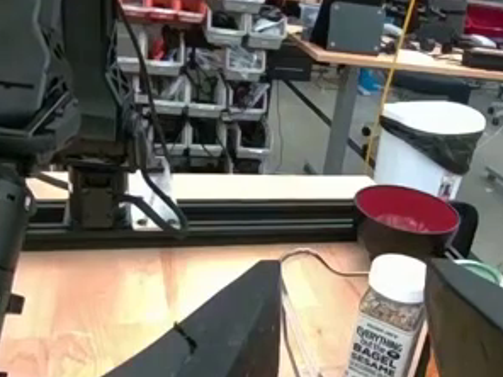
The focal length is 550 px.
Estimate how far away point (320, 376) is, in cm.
43.4
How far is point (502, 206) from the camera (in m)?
3.001
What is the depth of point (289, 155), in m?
2.923
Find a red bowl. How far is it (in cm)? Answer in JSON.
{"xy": [418, 236], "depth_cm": 54.9}
